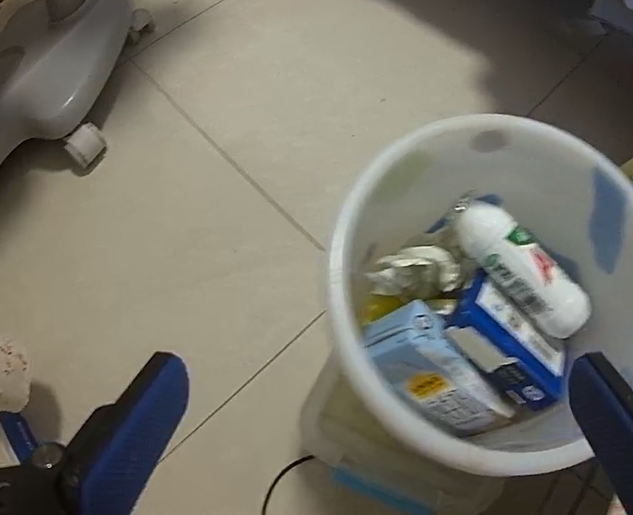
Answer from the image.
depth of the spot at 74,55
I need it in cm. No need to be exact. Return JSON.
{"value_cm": 60}
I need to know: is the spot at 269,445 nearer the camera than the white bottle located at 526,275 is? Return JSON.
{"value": false}
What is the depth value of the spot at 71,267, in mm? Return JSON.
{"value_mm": 567}
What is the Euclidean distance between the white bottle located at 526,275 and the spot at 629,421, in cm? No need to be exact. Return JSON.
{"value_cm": 20}
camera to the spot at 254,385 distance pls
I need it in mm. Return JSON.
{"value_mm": 488}
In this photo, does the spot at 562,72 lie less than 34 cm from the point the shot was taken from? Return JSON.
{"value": false}
